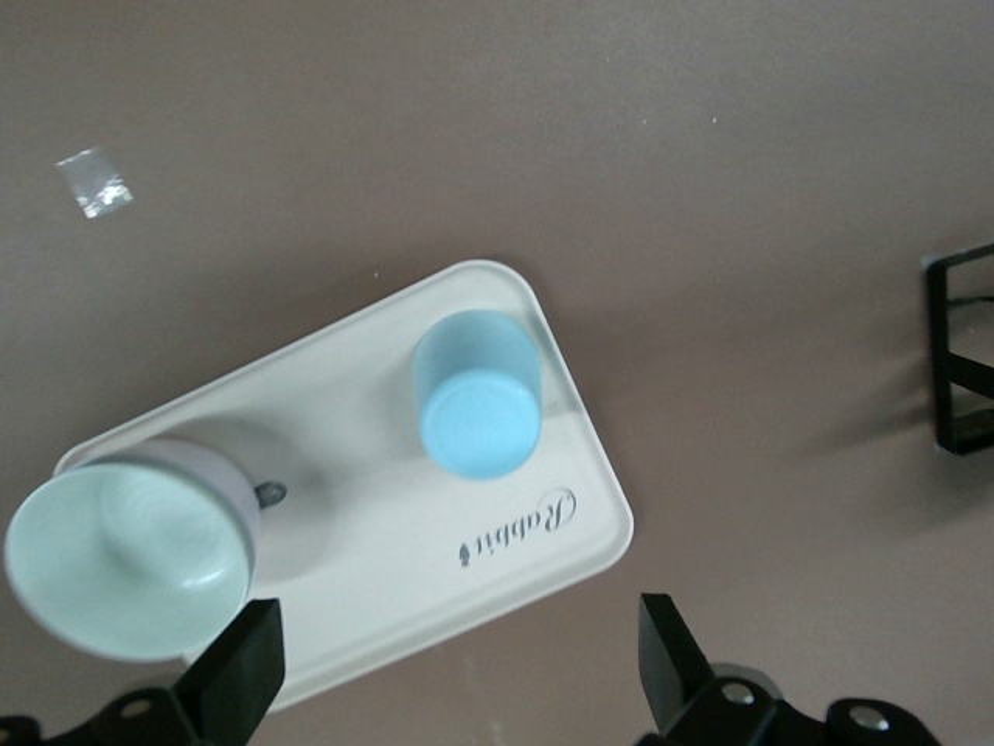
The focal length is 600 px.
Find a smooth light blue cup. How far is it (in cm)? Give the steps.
Pixel: (477, 369)
Edge pixels: (416, 398), (538, 392)
Size in pixels = √((538 − 416)² + (398 − 392)²) = 122 px
Real size ≈ 5.7 cm
Depth = focal length × real size / size in pixels = 600 × 5.7 / 122 = 28.0 cm
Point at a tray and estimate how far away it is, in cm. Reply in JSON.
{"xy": [389, 555], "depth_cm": 39.0}
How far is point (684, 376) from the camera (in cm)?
36.9
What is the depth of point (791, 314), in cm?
36.1
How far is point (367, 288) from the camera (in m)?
0.336
